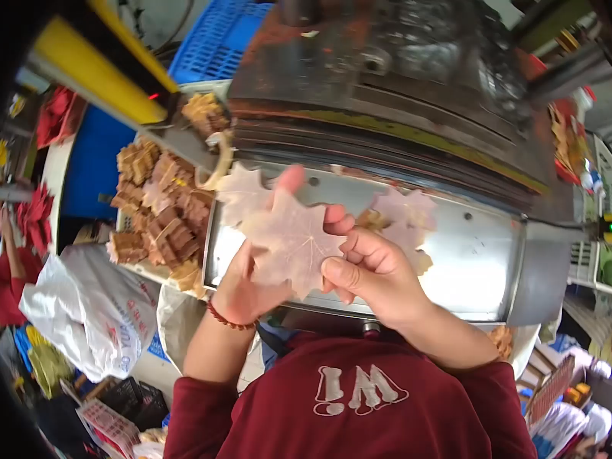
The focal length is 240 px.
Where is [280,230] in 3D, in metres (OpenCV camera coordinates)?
(-0.018, 0.001, 0.164)

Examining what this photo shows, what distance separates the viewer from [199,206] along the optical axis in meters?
0.387

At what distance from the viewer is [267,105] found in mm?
241

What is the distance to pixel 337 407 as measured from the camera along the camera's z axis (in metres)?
0.170

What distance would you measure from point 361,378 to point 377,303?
0.307ft

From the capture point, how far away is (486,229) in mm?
305

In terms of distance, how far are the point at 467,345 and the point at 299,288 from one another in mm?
206

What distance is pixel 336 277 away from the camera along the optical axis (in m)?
0.184

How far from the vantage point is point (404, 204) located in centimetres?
30.8

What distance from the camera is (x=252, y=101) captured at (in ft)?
0.767

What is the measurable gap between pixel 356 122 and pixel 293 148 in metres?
0.090

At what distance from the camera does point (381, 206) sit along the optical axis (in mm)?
315

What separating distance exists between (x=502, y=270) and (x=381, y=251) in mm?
306

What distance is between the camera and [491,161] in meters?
0.223

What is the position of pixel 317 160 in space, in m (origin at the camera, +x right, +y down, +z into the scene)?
(0.013, -0.091, 0.305)

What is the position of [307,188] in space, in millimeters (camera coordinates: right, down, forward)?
(2, -56, 327)
